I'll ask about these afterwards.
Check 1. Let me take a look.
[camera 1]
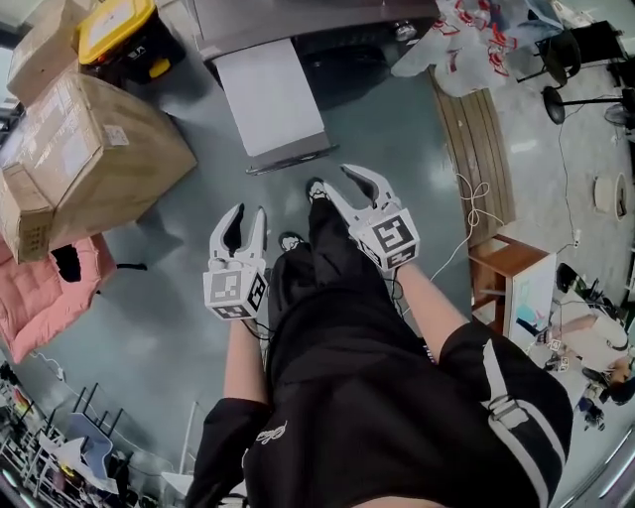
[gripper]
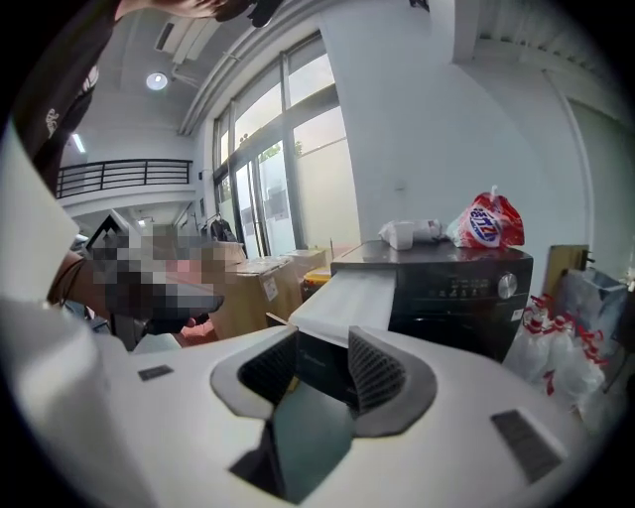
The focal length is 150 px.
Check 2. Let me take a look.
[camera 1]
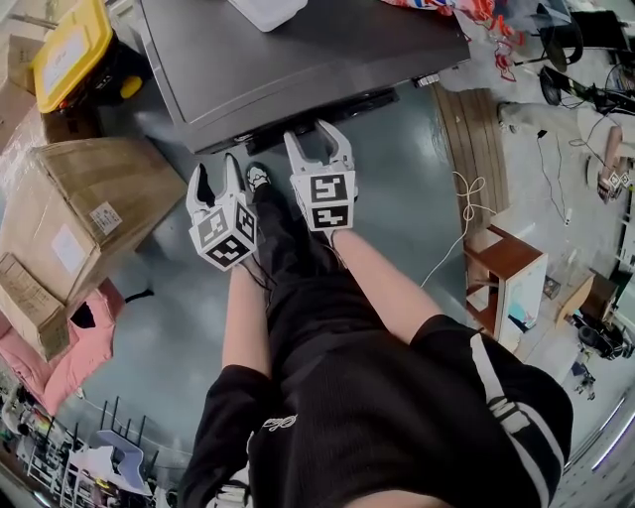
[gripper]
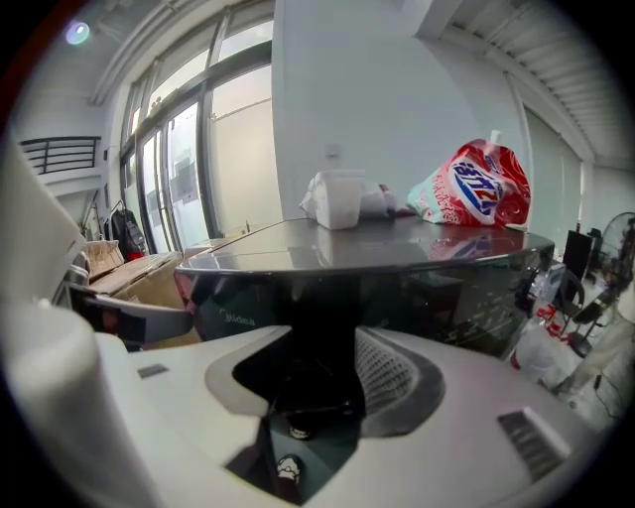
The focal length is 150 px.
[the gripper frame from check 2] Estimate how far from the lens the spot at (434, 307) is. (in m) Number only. 0.10
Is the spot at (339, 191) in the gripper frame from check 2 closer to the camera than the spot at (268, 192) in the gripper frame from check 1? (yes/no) yes
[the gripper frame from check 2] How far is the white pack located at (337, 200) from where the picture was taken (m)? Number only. 0.23
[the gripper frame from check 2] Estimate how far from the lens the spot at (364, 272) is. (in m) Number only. 0.10
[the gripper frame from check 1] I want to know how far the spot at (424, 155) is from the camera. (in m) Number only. 0.89
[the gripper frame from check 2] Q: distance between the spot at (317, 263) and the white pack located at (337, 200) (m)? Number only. 0.14
